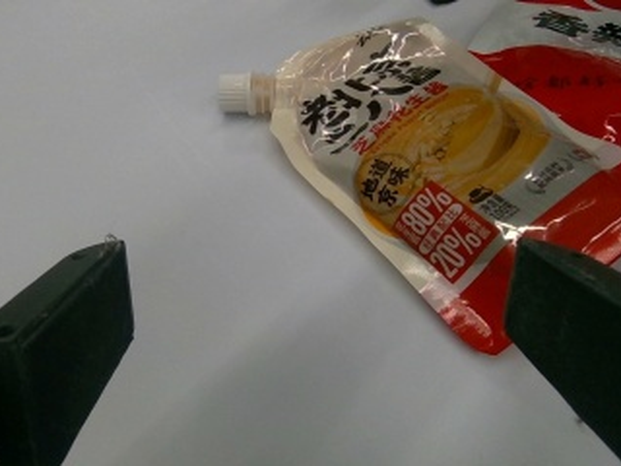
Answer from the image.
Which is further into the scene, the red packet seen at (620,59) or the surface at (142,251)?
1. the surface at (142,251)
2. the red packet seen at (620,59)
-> 2. the red packet seen at (620,59)
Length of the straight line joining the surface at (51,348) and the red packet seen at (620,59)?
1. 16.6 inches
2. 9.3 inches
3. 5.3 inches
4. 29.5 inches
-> 2. 9.3 inches
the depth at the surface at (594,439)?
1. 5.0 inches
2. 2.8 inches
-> 1. 5.0 inches
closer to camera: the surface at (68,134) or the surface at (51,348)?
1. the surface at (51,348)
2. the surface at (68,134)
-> 1. the surface at (51,348)
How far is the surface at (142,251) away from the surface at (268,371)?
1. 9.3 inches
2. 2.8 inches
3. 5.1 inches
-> 2. 2.8 inches
